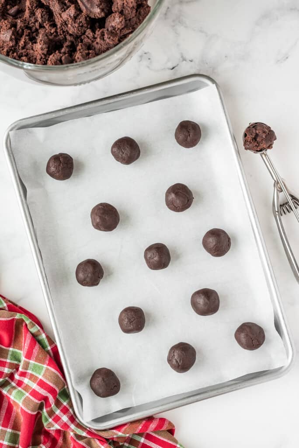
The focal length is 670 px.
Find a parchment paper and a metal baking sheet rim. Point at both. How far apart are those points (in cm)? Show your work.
Parchment paper: pixel (131, 243), depth ≈ 99.1 cm
Metal baking sheet rim: pixel (264, 257), depth ≈ 97.6 cm
Difference across the image ≈ 19.6 cm
Depth difference = 99.1 − 97.6 = 1.5 cm
Straight-line distance = √(difference across the image² + depth difference²) = √(19.6² + 1.5²) = 19.7 cm
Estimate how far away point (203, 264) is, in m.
0.991
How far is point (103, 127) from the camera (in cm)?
98.0
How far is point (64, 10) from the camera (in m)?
0.820
